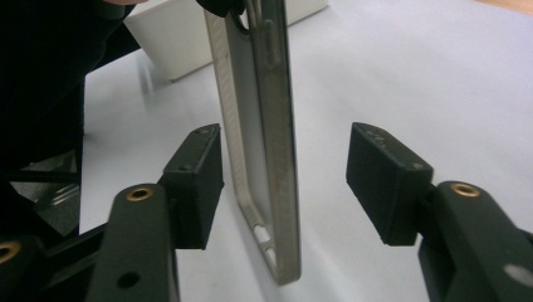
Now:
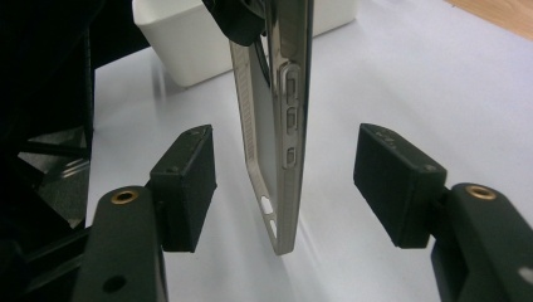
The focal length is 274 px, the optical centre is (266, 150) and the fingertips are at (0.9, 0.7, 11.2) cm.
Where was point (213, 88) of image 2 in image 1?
[199, 79]
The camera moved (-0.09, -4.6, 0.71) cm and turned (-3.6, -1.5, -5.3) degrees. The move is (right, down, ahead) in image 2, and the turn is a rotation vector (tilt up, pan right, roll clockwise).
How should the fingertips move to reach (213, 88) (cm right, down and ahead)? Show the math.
In image 1: (199, 79)
Lens distortion: small
With the camera's turn undone = (199, 79) rotated by (3.6, 1.5, 5.3) degrees = (213, 55)
Parallax in y = 55 - 88 = -33 px
Pixels from centre = 55 - 150 = -95 px
Depth = (focal length * move down - pixels from centre * move ahead) / parallax = (274 * (-4.6) - (-95) * 0.71) / (-33) = (-1260.4 - (-67.45)) / (-33) = -1192.95 / (-33) = 36.1 cm
Right of the camera = (x - centre x) * depth / focal length = (213 - 266) * 36.1 / 274 = -7.0 cm
Down from the camera = (y - centre y) * depth / focal length = (88 - 150) * 36.1 / 274 = -8.2 cm
Offset = (right, down, depth) - fingertips = (-7.0, -8.2, 36.1) - (0.9, 0.7, 11.2) = (-7.9, -8.9, 24.9) cm
Would the fingertips close on that exact spot? no
